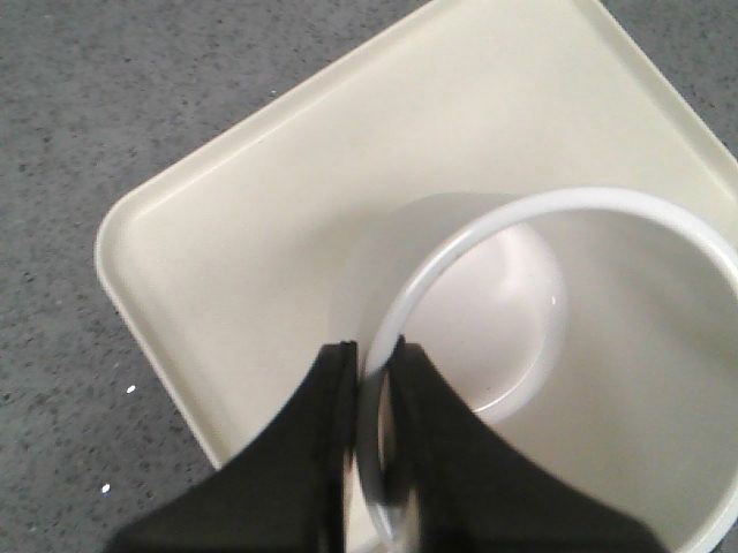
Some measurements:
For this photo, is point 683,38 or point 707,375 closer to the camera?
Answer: Point 707,375
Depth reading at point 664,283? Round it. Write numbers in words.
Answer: Fifteen centimetres
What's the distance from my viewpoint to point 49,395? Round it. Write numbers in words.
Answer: Twenty-nine centimetres
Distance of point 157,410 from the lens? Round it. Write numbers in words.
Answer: Twenty-eight centimetres
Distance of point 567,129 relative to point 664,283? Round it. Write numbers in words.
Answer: Nineteen centimetres
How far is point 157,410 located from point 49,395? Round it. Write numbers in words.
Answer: Five centimetres
